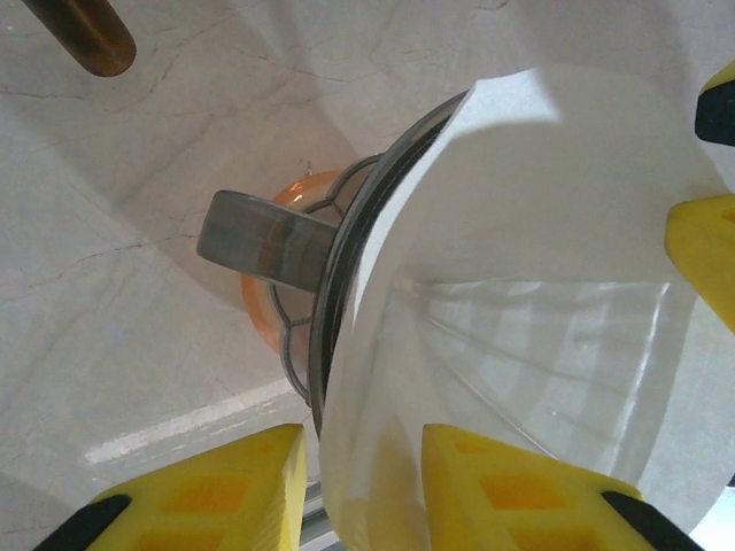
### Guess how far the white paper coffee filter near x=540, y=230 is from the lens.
4.7 in

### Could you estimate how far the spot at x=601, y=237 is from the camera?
4.4 in

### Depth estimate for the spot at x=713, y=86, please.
4.2 in

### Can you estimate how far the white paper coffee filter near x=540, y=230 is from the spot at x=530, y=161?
1.2 in

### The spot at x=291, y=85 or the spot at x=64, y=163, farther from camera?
the spot at x=291, y=85

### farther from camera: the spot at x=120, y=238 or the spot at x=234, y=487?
the spot at x=120, y=238

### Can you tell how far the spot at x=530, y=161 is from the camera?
3.7 in

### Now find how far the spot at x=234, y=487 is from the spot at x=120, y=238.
6.7 in

